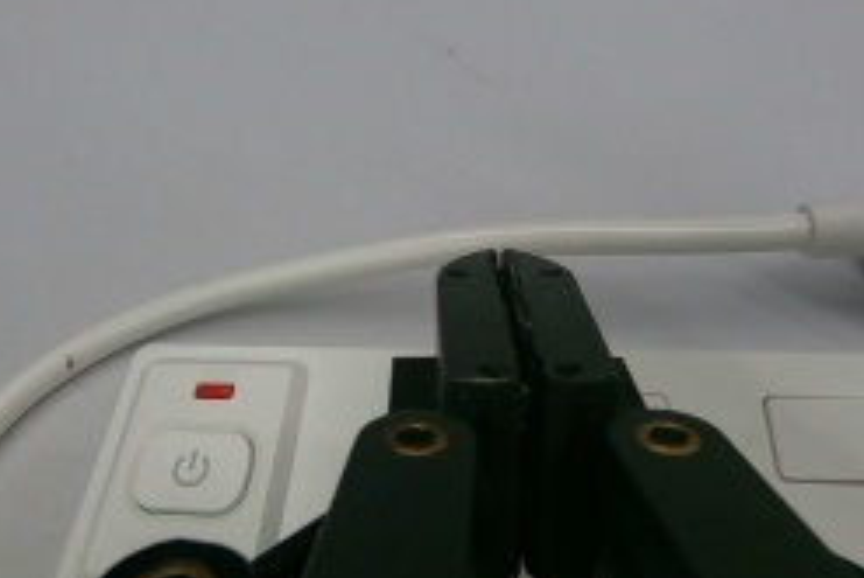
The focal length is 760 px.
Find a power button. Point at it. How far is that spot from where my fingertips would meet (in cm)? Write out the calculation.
Where the fingertips would meet: at (492, 310), depth ≈ 11.2 cm
Power button: at (194, 474), depth ≈ 11.6 cm
Forward = object depth - fingertip depth = 11.6 - 11.2 = 0.4 cm
Right of the fingertips ≈ -4.5 cm
Down from the fingertips ≈ 2.5 cm
Total distance = √(forward² + right² + down²) = √(0.4² + (-4.5)² + 2.5²) = 5.2 cm
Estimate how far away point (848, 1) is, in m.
0.21
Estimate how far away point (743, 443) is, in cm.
11.2
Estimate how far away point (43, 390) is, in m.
0.15
